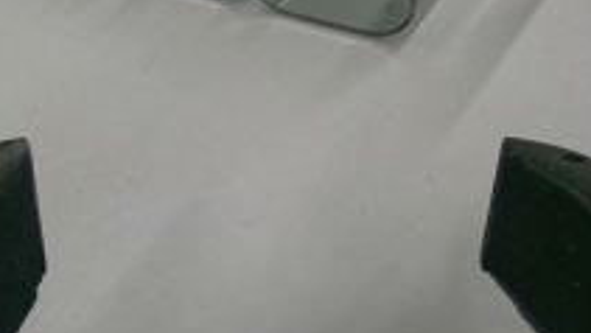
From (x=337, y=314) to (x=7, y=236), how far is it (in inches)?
2.89

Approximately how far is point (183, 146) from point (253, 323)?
0.061 metres

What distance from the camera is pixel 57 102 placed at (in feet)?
0.668

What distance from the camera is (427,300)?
0.131 metres

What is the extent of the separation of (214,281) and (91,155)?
0.214 feet

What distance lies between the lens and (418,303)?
0.132 meters

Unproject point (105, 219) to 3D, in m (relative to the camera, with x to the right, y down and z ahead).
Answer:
(-0.054, 0.015, 0.167)

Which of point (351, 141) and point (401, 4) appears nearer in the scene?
point (351, 141)

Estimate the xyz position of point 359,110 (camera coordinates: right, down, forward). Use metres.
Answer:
(0.017, -0.015, 0.167)

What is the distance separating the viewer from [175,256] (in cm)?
15.4

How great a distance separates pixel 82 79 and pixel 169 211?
72 millimetres

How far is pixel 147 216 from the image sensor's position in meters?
0.164

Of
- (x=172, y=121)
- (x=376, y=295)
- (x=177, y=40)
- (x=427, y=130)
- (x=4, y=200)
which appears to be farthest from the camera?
(x=177, y=40)

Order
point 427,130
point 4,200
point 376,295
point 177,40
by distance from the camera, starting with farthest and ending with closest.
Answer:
1. point 177,40
2. point 427,130
3. point 376,295
4. point 4,200

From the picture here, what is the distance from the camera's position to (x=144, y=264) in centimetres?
15.5

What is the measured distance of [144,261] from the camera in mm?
156

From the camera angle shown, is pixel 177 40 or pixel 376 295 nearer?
pixel 376 295

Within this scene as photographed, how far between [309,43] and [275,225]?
62 mm

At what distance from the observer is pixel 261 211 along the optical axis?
156 mm

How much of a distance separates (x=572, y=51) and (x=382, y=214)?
0.209 ft

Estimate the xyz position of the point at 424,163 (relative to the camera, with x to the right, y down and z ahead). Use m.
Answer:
(0.031, 0.000, 0.152)

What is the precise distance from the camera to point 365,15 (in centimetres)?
18.6
